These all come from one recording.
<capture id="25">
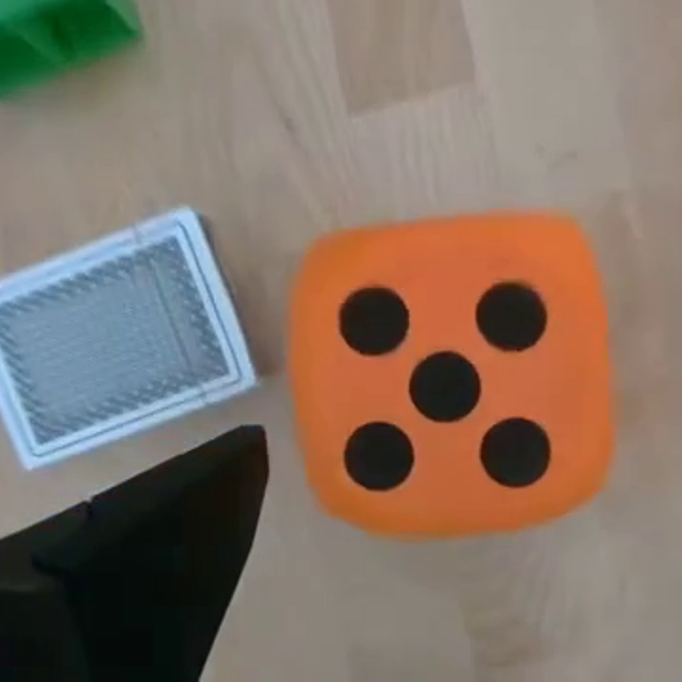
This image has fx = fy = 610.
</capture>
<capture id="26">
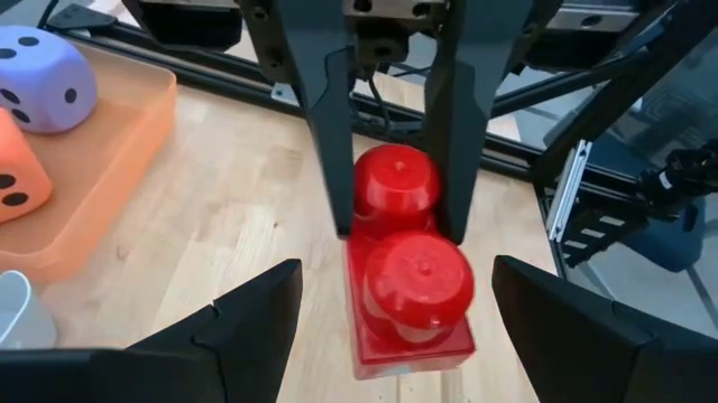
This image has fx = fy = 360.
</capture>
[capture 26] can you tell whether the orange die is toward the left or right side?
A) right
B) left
B) left
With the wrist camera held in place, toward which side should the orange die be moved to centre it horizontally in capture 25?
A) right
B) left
B) left
